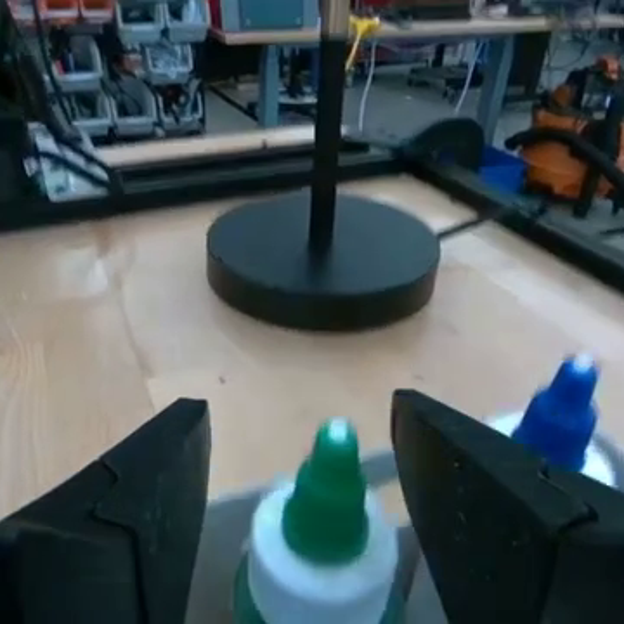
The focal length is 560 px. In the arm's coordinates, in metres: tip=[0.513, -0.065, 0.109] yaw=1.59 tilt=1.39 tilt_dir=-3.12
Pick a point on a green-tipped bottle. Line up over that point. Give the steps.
Green-tipped bottle: at (331, 494)
Going straight down, the gripper lands: below the image
Error right in the image ≈ 0.003 m
Error up in the image ≈ -0.021 m, ignoring height (the point only appears above the landing spot because of the viewpoint)
Image right, in the arm's axes = (cos(yaw), sin(yaw)) = (cos(1.59), sin(1.59)) = (-0.019, 1.000)
Image up, in the arm's axes = (-sin(yaw), cos(yaw)) = (-1.000, -0.019)
Move = error right · image right + error up · image up = 0.003 · (-0.019, 1.000) + (-0.021) · (-1.000, -0.019) = (0.021, 0.003) m
Goal = tip + move = (0.513, -0.065) + (0.021, 0.003) = (0.534, -0.062) m
Length of the move = √(0.021² + 0.003²) = 0.021 m
Already lined up (within 0.02 m)? 0.021 ≥ 0.02, so no
